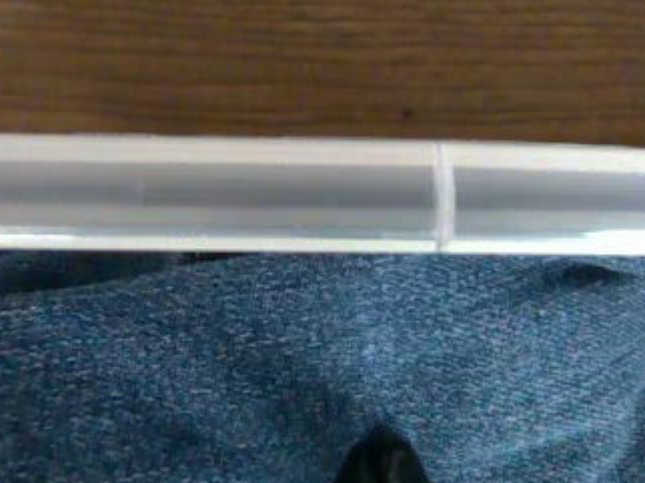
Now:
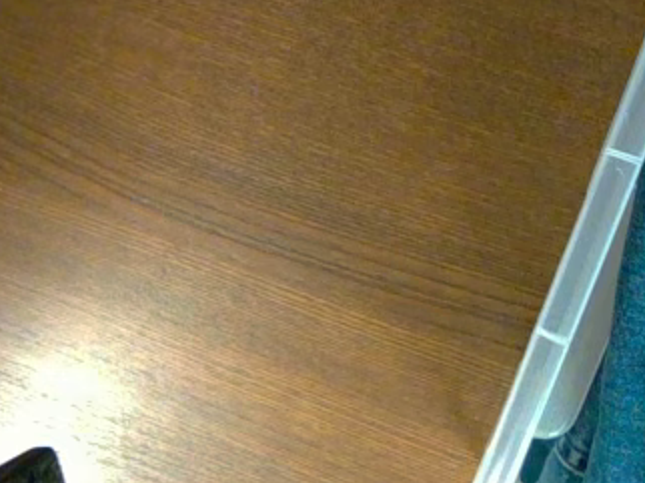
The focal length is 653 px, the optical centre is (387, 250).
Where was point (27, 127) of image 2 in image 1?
out of view
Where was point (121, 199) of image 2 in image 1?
out of view
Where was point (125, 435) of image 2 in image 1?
out of view
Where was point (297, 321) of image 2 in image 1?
out of view
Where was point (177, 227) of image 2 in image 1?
out of view
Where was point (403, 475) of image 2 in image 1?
out of view
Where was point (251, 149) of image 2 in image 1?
out of view
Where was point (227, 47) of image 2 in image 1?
out of view
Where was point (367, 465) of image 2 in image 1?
out of view
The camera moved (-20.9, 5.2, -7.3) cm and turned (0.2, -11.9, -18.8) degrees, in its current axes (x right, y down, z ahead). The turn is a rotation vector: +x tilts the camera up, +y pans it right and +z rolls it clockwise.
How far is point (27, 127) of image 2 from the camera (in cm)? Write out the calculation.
In image 1: out of view, so can't triangulate
Estimated depth ≈ 34.0 cm
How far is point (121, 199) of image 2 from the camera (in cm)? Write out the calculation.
In image 1: out of view, so can't triangulate
Estimated depth ≈ 33.7 cm
